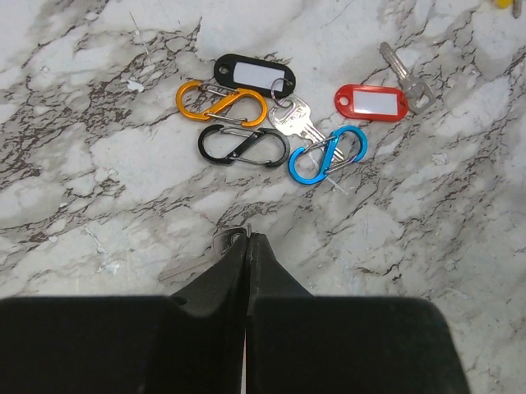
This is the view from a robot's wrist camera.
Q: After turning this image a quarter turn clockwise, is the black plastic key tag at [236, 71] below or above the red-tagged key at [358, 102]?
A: above
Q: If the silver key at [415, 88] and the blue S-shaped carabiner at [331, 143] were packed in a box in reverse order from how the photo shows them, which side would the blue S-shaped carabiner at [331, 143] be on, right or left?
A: right
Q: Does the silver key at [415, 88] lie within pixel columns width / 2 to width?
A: yes
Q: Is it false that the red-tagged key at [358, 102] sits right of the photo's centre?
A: no
